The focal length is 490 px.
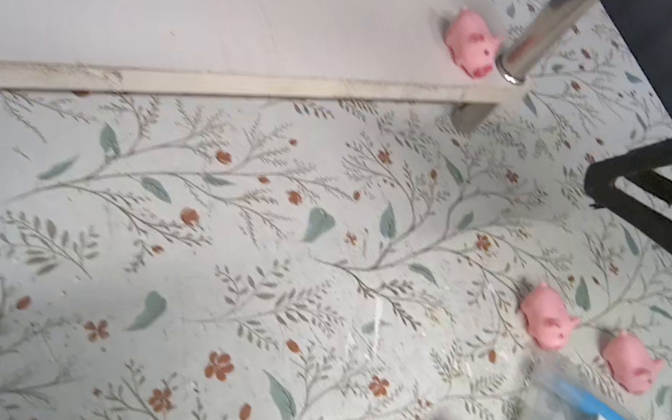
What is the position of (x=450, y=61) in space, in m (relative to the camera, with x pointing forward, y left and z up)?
(0.401, -0.088, 0.104)

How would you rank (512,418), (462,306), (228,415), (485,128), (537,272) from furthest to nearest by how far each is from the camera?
(485,128) > (537,272) > (462,306) > (512,418) > (228,415)

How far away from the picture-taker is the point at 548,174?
1.643 ft

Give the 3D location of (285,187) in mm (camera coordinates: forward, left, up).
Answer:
(360, 36, 13)

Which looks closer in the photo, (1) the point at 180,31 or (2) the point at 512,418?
(1) the point at 180,31

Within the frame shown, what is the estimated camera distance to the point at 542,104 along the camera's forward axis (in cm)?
55.9

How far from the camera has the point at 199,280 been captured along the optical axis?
0.977 feet

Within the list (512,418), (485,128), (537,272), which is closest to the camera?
(512,418)

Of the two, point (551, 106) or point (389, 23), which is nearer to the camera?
point (389, 23)

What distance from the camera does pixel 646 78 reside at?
695 millimetres

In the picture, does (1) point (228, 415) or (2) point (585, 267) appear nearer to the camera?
(1) point (228, 415)

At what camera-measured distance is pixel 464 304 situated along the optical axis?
375 millimetres

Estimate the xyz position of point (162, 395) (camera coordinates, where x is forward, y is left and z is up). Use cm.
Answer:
(25.6, 9.5, -9.5)

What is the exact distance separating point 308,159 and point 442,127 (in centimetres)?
15.0

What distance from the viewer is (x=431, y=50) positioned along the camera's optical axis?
398mm

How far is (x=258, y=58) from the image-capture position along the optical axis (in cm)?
31.7

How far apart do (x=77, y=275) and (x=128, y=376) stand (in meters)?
0.061

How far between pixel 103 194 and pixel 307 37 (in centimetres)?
16.3

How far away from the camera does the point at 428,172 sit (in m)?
0.430

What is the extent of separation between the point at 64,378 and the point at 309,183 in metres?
0.201

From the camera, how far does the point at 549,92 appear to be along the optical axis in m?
0.577

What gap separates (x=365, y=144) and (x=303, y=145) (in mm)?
57

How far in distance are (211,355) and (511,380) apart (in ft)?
0.730
